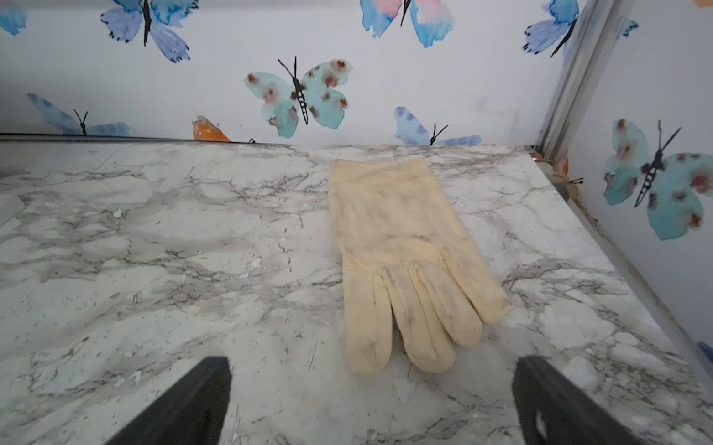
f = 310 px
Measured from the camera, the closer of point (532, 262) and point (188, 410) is point (188, 410).
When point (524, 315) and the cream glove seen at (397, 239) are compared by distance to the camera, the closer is point (524, 315).
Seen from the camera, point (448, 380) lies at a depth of 21.9 centimeters.
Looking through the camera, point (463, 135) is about 45.1 centimeters away.
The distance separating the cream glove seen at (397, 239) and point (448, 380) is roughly 11.9 centimeters.
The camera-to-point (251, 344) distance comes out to 23.8 centimeters.
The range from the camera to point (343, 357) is 23.2 centimeters.
